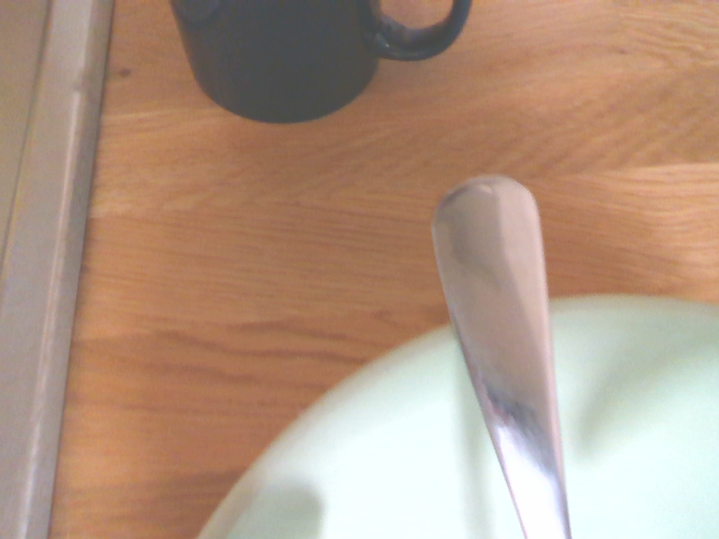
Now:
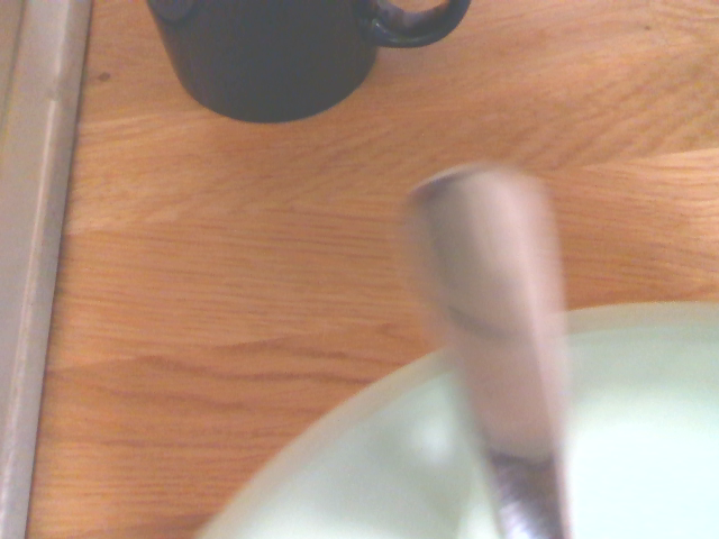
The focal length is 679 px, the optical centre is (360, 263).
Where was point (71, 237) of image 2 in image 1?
[95, 220]
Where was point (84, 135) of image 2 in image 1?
[107, 126]
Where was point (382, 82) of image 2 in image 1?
[382, 90]
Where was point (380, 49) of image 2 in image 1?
[381, 61]
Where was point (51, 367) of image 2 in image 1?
[76, 338]
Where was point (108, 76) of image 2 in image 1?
[129, 73]
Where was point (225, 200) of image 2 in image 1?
[236, 192]
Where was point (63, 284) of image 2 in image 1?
[87, 263]
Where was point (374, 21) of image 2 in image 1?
[378, 35]
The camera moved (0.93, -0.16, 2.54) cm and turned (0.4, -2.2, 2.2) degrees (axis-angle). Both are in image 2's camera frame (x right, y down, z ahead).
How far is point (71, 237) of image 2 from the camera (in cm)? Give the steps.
In image 1: (95, 220)
Lens distortion: small
With the camera's turn undone = (95, 220) rotated by (-0.4, 2.2, -2.2) degrees = (123, 235)
Shift in x = 123 - 71 = 52 px
Pixels from centre = 123 - 360 = -237 px
Depth = (focal length * move right - pixels from centre * move ahead) / shift = (679 * 0.93 - (-237) * 2.54) / 52 = (631.47 - (-601.98)) / 52 = 1233.45 / 52 = 23.7 cm
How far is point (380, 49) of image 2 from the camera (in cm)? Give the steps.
In image 1: (381, 61)
Lens distortion: small
With the camera's turn undone = (381, 61) rotated by (-0.4, 2.2, -2.2) degrees = (399, 65)
Shift in x = 399 - 380 = 19 px
Pixels from centre = 399 - 360 = 39 px
Depth = (focal length * move right - pixels from centre * move ahead) / shift = (679 * 0.93 - 39 * 2.54) / 19 = (631.47 - 99.06) / 19 = 532.41 / 19 = 28.0 cm
